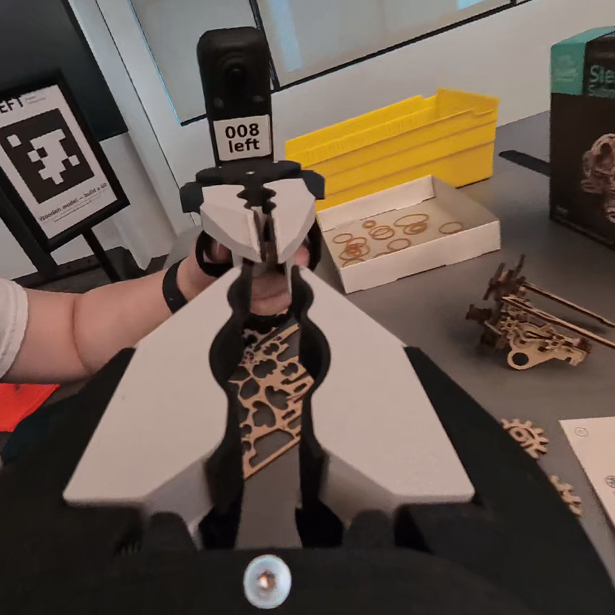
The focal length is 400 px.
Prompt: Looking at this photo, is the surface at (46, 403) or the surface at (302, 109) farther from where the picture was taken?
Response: surface at (302, 109)

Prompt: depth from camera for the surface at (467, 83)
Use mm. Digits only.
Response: 2756

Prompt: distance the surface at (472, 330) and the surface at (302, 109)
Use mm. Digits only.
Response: 2744

